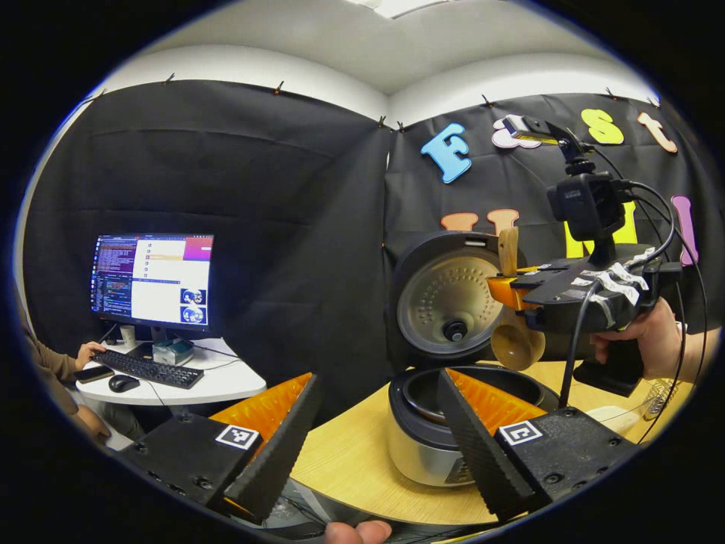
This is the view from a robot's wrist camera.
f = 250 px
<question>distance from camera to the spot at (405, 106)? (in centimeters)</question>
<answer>141.9 cm</answer>
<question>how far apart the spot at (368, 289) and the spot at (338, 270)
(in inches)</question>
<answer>6.6 in</answer>
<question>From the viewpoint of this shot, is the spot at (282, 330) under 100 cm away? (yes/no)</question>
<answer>yes</answer>
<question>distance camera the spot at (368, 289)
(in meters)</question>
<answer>1.034 m</answer>
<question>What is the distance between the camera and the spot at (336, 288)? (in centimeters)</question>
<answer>96.0 cm</answer>
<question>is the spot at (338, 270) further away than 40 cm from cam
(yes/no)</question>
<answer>yes</answer>
